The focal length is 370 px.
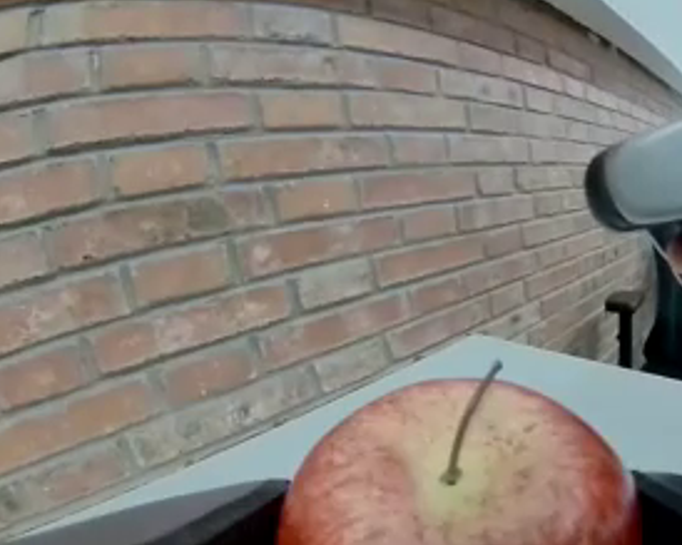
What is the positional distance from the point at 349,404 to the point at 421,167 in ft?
1.206

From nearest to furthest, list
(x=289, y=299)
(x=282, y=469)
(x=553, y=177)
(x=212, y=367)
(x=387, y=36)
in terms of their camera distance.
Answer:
(x=282, y=469) < (x=212, y=367) < (x=289, y=299) < (x=387, y=36) < (x=553, y=177)

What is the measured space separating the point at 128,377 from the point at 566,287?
870 mm

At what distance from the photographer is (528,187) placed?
0.702 meters

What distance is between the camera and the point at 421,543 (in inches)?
2.66

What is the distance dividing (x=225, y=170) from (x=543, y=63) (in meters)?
0.723

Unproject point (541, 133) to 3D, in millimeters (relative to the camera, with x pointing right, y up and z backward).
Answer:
(416, 318, -718)

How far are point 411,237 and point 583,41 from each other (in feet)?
2.658

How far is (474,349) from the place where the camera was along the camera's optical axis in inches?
22.44

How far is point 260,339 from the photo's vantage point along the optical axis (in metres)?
0.467

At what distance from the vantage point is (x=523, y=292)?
2.329ft

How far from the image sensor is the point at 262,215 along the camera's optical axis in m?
0.466

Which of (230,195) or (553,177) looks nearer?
(230,195)

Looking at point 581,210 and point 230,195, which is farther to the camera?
point 581,210

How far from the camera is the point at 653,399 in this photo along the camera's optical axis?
0.309 meters

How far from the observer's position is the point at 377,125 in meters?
0.529

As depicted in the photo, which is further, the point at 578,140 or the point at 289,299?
the point at 578,140

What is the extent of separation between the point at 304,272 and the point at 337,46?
309 mm

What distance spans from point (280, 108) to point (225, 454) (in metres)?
0.421

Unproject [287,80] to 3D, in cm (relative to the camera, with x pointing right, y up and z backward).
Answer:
(-7.5, 23.8, -46.7)

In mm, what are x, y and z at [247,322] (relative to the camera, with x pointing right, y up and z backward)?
(-112, -58, -460)

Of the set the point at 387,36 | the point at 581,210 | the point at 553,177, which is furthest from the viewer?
the point at 581,210

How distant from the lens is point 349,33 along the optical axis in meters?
0.499
